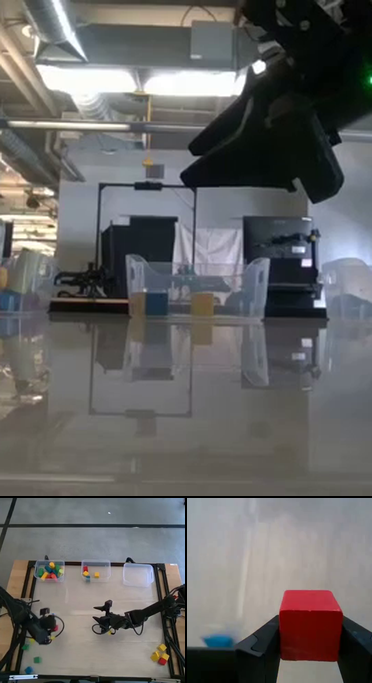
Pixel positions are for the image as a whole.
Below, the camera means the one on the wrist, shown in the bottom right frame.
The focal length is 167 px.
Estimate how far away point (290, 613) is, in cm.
7.8
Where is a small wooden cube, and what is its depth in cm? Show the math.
Pixel: (311, 625)
Edges: (279, 626), (342, 626)
Size in the image = 342 − 279 = 63 px
True size ≈ 2.9 cm
Distance from the camera = focal length × true size ÷ size in the image = 167 × 2.9 ÷ 63 = 7.7 cm
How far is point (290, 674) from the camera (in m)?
0.21
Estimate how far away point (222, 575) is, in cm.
23.1
